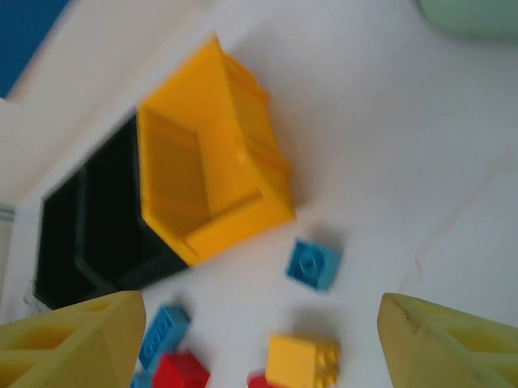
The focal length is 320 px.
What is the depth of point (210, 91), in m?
0.341
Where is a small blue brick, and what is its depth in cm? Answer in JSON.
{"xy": [313, 263], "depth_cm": 23.7}
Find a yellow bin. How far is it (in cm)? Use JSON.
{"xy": [214, 170], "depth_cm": 35.5}
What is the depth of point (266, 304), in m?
0.277
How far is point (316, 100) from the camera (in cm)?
29.8
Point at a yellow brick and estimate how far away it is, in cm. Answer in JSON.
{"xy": [303, 361], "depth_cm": 21.3}
